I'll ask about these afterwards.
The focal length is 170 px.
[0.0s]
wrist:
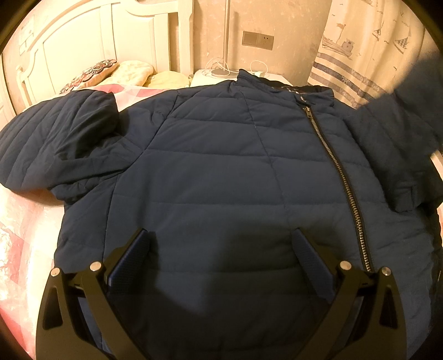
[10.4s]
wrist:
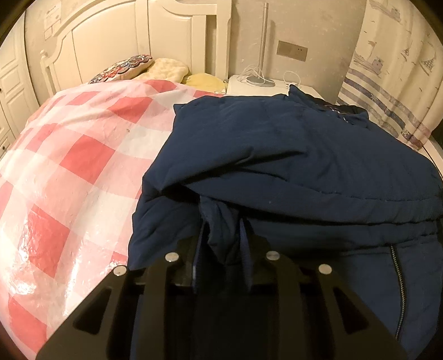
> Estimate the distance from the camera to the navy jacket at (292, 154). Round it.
About 11 centimeters
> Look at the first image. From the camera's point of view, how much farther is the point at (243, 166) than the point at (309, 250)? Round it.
About 6 centimeters
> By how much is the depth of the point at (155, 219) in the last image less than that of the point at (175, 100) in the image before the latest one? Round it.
8 centimeters
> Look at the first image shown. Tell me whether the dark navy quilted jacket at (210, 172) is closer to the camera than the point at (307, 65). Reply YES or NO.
YES
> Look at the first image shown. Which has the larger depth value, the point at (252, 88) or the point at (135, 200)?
The point at (252, 88)
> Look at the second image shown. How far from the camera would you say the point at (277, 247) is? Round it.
About 11 centimeters
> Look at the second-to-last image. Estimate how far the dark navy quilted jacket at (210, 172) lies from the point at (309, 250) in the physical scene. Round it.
About 9 centimeters
